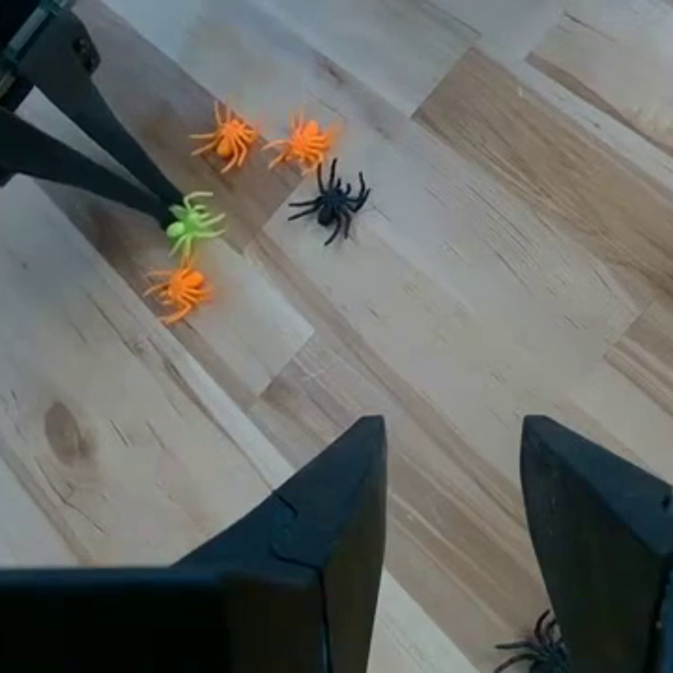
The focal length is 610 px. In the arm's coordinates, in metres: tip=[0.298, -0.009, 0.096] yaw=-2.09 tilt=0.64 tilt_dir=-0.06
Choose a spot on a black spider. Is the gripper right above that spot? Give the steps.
Black spider: at (337, 204)
Spot straight below the gripper: (532, 453)
Offset right in the image ≈ -0.072 m
Offset up in the image ≈ 0.098 m
Image right, in the arm's axes = (cos(yaw), sin(yaw)) = (cos(-2.09), sin(-2.09)) = (-0.496, -0.868)
Image up, in the arm's axes = (-sin(yaw), cos(yaw)) = (0.868, -0.496)
Move = offset right × image right + offset up × image up = -0.072 × (-0.496, -0.868) + 0.098 × (0.868, -0.496) = (0.121, 0.014) m
Goal = tip + move = (0.298, -0.009) + (0.121, 0.014) = (0.419, 0.005) m
Distance to move = √(0.121² + 0.014²) = 0.122 m
Lined up (within 0.02 m)? 0.122 ≥ 0.02, so no
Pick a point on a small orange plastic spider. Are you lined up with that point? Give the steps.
Small orange plastic spider: at (307, 146)
Spot straight below the gripper: (532, 453)
Offset right in the image ≈ -0.086 m
Offset up in the image ≈ 0.126 m
Image right, in the arm's axes = (cos(yaw), sin(yaw)) = (cos(-2.09), sin(-2.09)) = (-0.496, -0.868)
Image up, in the arm's axes = (-sin(yaw), cos(yaw)) = (0.868, -0.496)
Move = offset right × image right + offset up × image up = -0.086 × (-0.496, -0.868) + 0.126 × (0.868, -0.496) = (0.152, 0.012) m
Goal = tip + move = (0.298, -0.009) + (0.152, 0.012) = (0.450, 0.003) m
Distance to move = √(0.152² + 0.012²) = 0.152 m
Lined up (within 0.02 m)? 0.152 ≥ 0.02, so no
